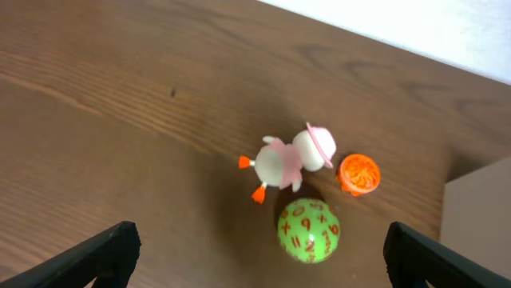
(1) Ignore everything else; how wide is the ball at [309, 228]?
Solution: Probably around 2.4 inches.
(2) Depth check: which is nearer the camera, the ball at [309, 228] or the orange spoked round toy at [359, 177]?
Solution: It looks like the ball is nearer.
